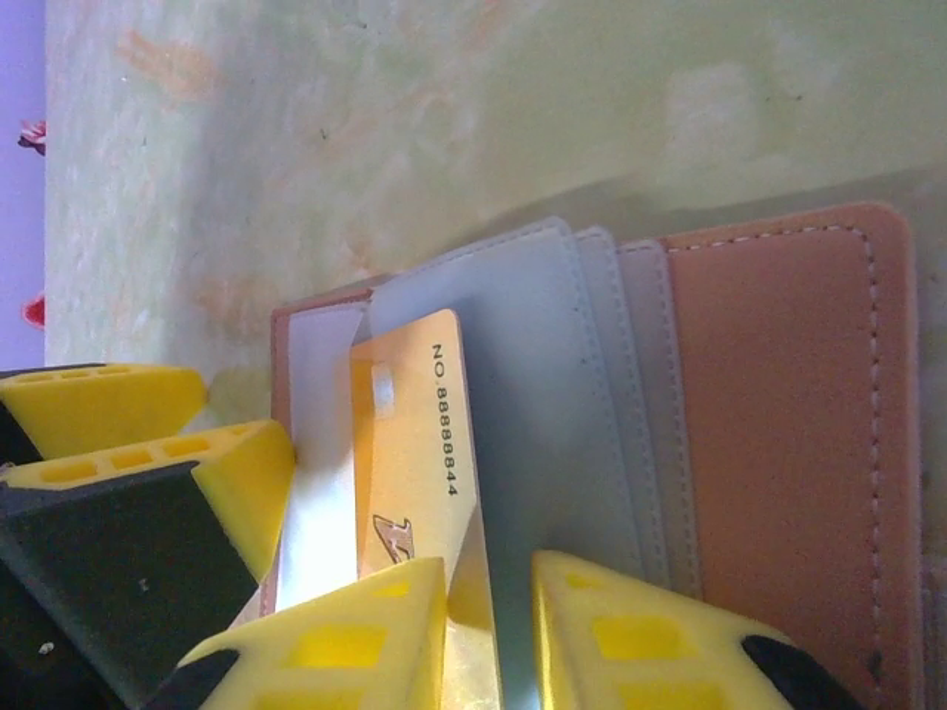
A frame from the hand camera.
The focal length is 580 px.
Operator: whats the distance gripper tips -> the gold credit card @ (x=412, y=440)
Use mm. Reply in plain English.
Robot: Something like 29 millimetres.
